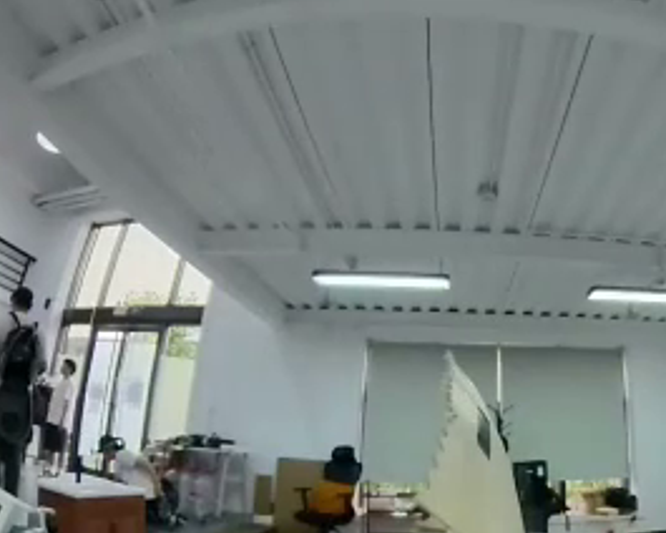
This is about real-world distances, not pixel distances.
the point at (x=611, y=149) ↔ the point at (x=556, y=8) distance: 1.1 metres
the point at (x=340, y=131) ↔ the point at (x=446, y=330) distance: 3.1 metres
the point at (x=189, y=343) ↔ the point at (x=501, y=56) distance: 5.6 metres
